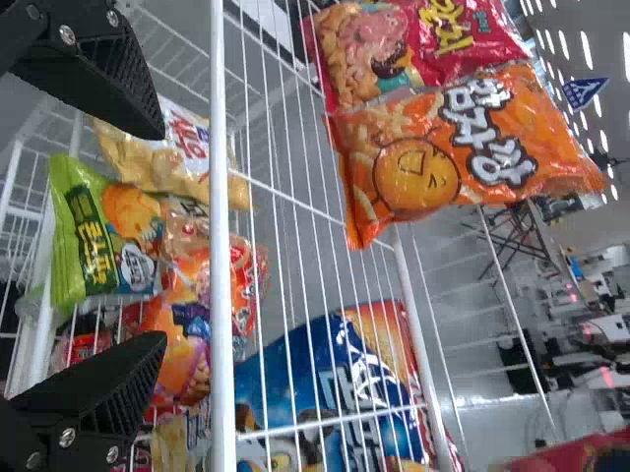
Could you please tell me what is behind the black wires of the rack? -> The rack's wires are actually white, and there are snack bags behind them.
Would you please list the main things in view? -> Snack bags, white wire rack, black gripper fingers, ceiling lights
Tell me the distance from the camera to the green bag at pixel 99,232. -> 41.0 cm
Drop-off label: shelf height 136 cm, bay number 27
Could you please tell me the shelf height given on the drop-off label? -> 136 cm
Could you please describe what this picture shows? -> A black gripper is beside a white wire rack holding colourful snack bags, with a large indoor space in the background.
